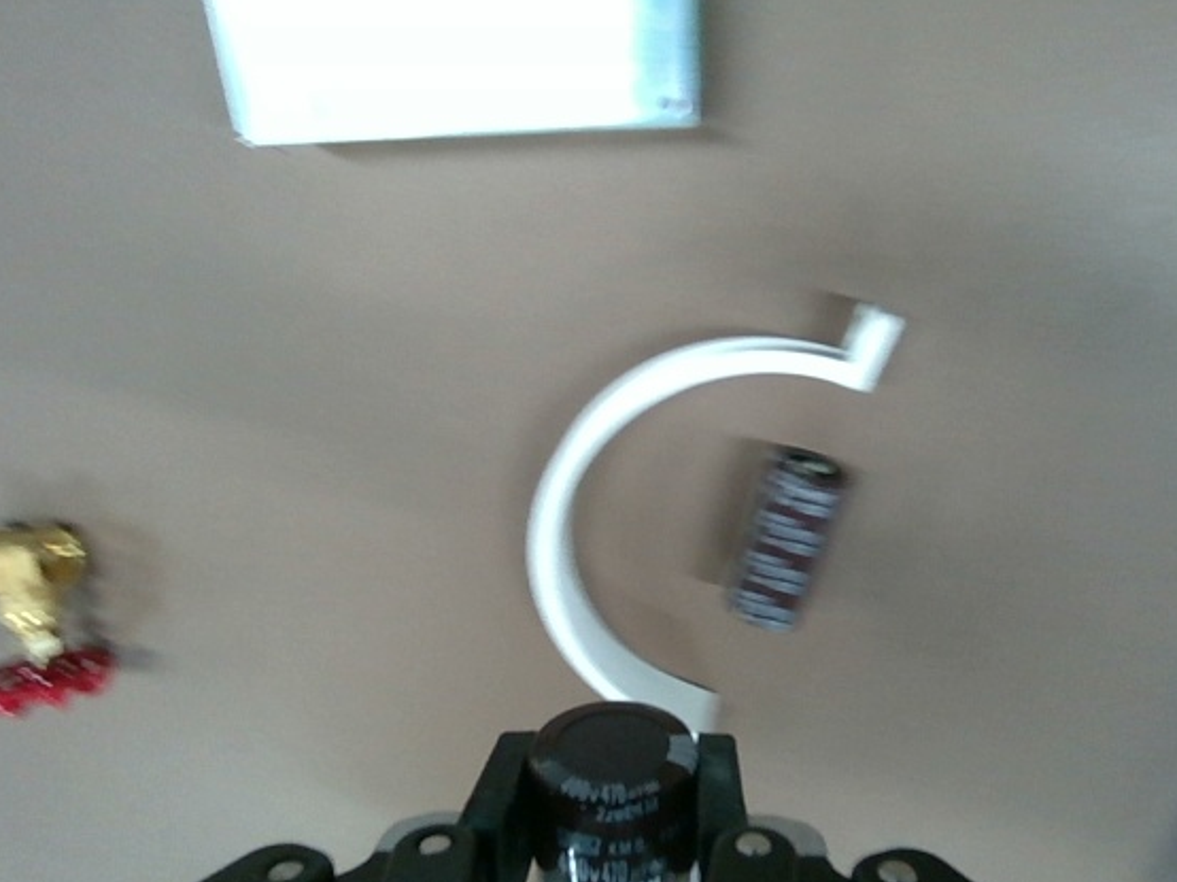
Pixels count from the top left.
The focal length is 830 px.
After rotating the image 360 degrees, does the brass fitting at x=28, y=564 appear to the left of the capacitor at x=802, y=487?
Yes
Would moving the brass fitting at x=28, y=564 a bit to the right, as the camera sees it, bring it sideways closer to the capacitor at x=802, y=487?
Yes
